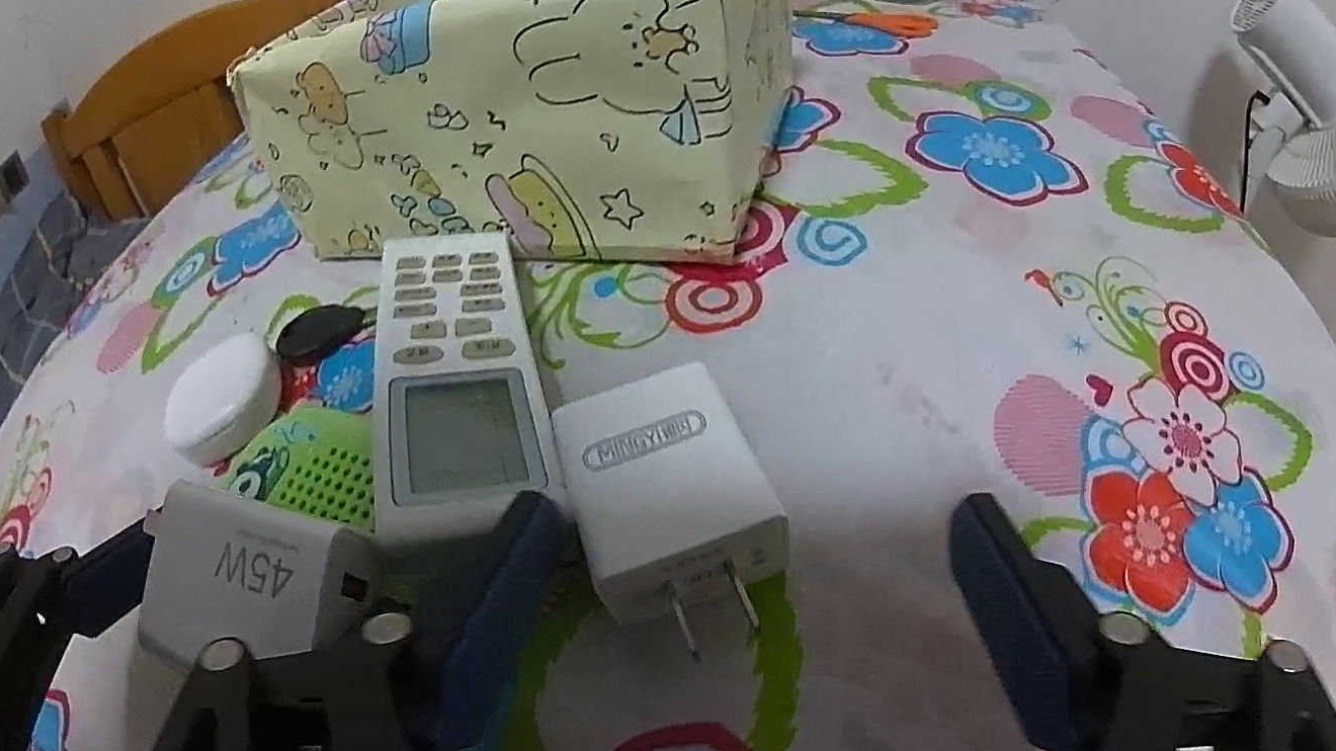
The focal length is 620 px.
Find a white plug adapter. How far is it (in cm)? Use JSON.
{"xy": [674, 486], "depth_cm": 12.0}
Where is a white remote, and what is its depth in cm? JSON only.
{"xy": [456, 385], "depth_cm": 14.2}
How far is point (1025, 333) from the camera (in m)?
0.177
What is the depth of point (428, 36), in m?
0.149
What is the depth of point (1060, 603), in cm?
7.5
